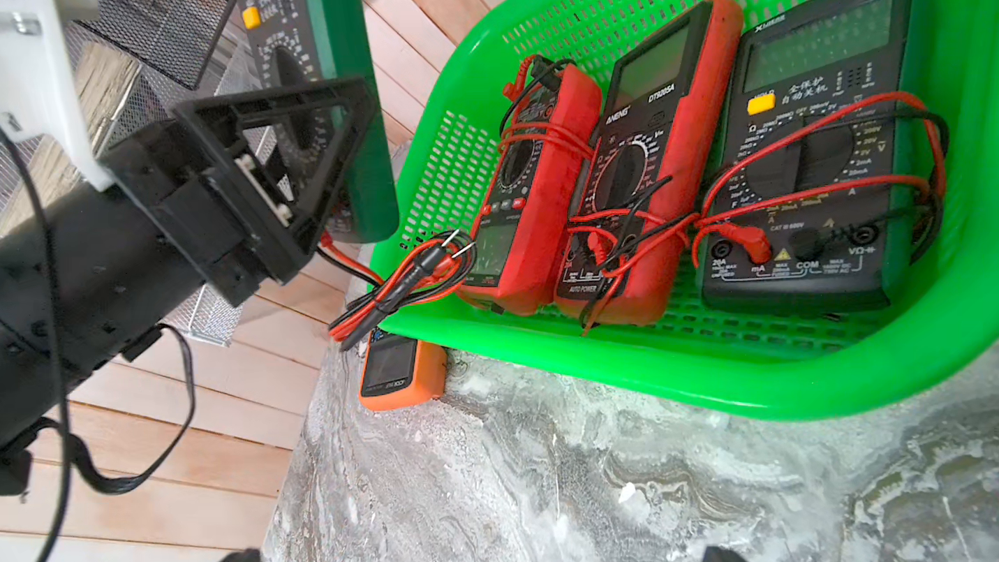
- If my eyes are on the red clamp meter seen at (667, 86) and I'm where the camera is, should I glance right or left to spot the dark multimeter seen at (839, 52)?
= right
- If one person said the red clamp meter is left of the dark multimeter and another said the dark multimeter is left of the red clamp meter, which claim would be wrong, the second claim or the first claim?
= the second claim
